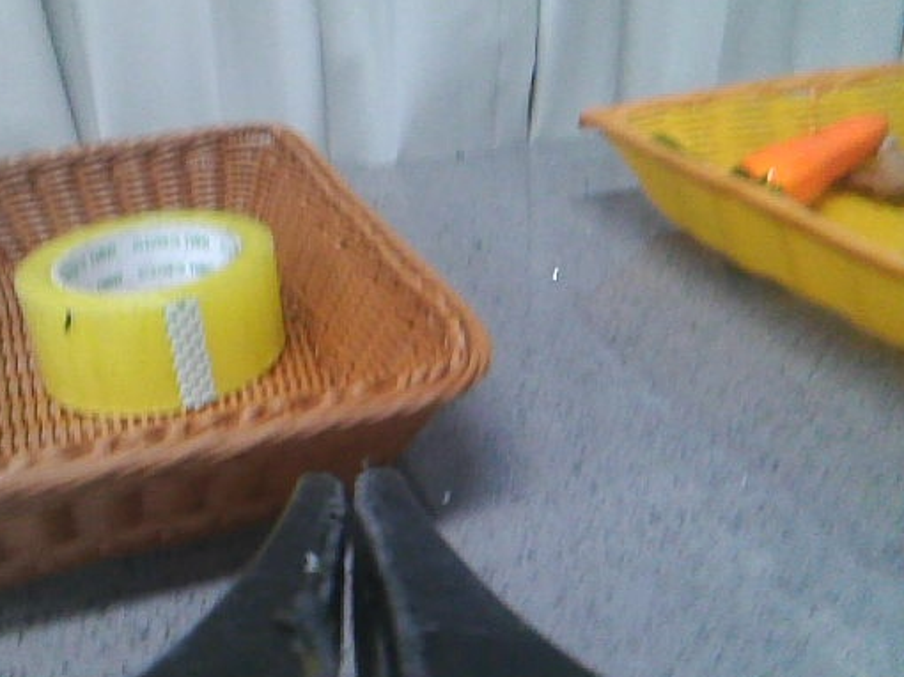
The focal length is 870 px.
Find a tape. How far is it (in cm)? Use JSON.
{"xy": [153, 307], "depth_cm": 33.1}
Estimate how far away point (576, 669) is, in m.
0.066
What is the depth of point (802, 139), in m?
0.511
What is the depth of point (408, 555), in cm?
8.6
